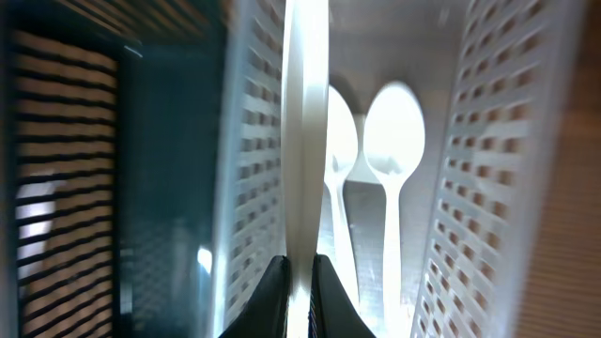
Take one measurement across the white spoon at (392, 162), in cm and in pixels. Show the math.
True size ≈ 13.6 cm
Opposite edges: (383, 285), (398, 82)
Size in the image = √((398 - 383)² + (285 - 82)²) = 204 px
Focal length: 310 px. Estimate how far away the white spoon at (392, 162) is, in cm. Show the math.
Distance = focal length · true size / size in the image = 310 · 13.6 / 204 = 20.7 cm
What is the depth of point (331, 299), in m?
0.069
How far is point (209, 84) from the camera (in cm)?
22.3
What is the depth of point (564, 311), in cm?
19.8
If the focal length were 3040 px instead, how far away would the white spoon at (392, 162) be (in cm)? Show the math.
Distance = focal length · true size / size in the image = 3040 · 13.6 / 204 = 202.7 cm
